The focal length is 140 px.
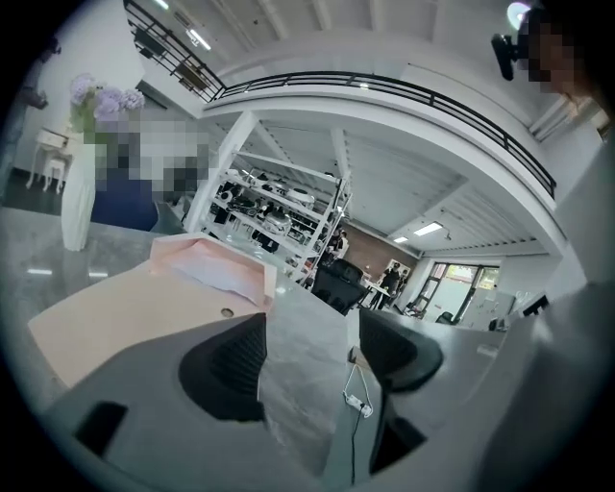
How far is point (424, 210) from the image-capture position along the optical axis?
273.4cm

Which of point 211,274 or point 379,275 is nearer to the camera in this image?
point 211,274

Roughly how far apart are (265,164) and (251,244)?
1301mm

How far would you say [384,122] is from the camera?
1.197 metres

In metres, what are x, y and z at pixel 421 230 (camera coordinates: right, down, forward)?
(2.606, -0.313, 2.973)

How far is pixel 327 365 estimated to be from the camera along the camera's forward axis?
25.9 centimetres

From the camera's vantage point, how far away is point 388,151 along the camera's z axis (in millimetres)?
1872

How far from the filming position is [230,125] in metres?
2.954

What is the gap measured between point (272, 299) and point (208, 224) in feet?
7.965

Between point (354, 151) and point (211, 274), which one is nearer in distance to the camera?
point (211, 274)

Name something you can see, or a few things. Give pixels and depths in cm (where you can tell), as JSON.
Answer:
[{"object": "envelope", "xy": [135, 311]}, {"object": "sheet", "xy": [226, 273], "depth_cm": 38.6}]

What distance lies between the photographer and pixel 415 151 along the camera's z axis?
51.86 inches

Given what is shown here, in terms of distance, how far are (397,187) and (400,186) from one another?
0.092 m

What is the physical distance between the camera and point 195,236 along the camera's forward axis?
0.395 metres

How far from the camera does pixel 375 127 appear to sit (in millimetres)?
1310

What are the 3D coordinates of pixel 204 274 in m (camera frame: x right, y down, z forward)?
(-0.287, 0.083, 0.332)

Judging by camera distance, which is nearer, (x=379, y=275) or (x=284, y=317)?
(x=284, y=317)

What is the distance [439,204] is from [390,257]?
2.747m
